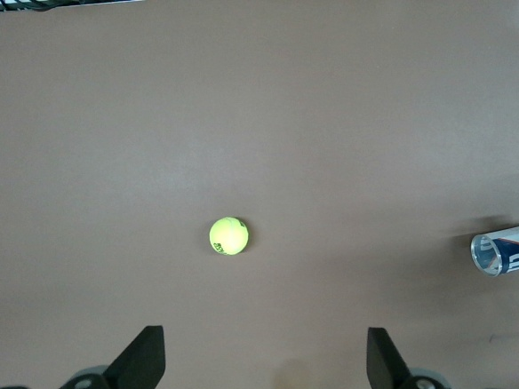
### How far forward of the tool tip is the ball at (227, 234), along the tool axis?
Roughly 43.1 cm

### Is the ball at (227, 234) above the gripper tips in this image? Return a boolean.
True

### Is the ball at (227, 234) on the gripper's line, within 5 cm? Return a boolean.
False

